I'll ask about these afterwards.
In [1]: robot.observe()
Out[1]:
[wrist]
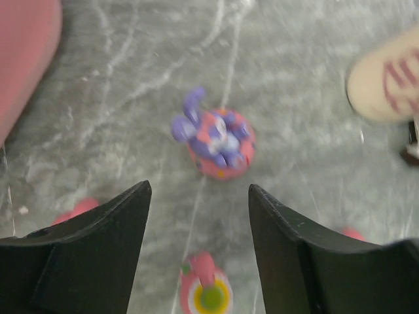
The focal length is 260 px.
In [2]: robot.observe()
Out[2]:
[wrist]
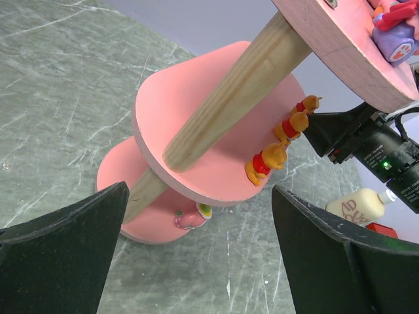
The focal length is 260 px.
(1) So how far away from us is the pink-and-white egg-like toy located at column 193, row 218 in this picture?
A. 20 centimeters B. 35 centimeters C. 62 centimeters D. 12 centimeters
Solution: B. 35 centimeters
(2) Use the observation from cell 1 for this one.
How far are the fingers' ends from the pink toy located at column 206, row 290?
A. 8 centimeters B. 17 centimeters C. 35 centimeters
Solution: A. 8 centimeters
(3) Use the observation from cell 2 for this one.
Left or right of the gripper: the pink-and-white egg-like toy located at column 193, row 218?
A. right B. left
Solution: B. left
